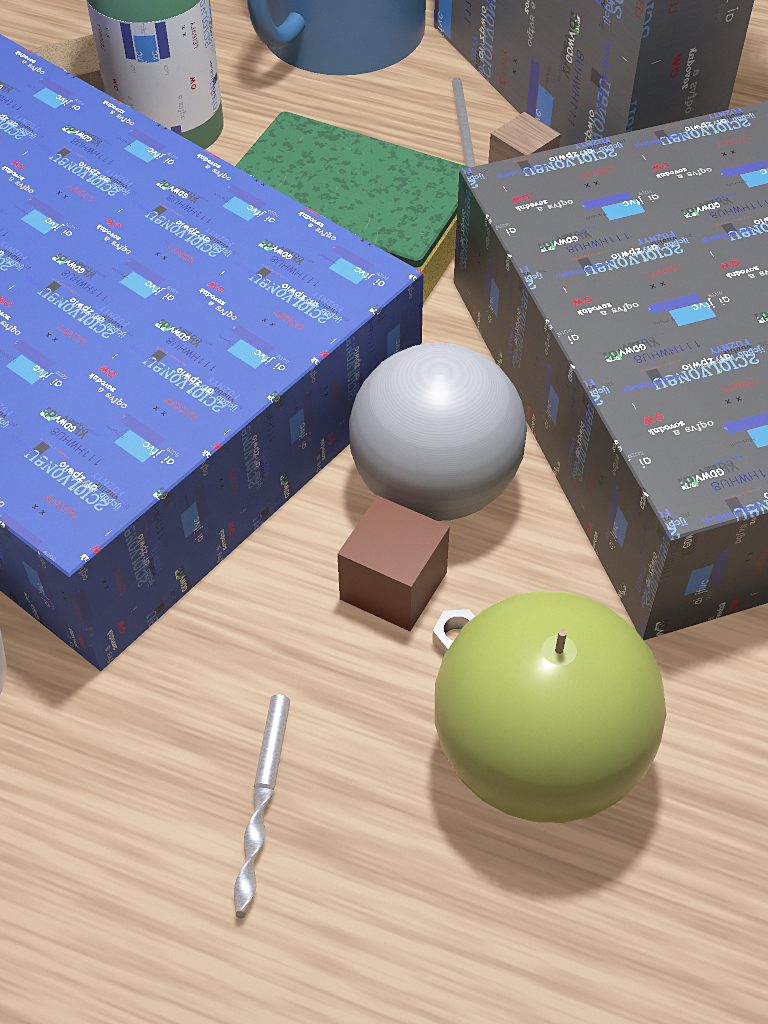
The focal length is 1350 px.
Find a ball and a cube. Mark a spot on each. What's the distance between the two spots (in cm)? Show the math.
Ball: pixel (438, 430), depth ≈ 47.6 cm
Cube: pixel (393, 562), depth ≈ 47.8 cm
Offset in the image plane ≈ 4.9 cm
Depth offset = 47.8 − 47.6 = 0.2 cm
Straight-line distance = √(offset in the image plane² + depth offset²) = √(4.9² + 0.2²) = 4.9 cm
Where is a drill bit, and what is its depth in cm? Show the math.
Location: (261, 799)
Opposite edges: (239, 917), (281, 694)
Span in the image = √((281 − 239)² + (917 − 694)²) = 227 px
Actual span ≈ 7.9 cm
Depth = focal length × actual span / span in the image = 1350 × 7.9 / 227 = 47.0 cm
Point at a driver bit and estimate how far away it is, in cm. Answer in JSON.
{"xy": [463, 122], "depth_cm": 66.6}
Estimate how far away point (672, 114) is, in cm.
60.7
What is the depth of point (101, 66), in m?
0.630
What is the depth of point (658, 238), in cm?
52.8
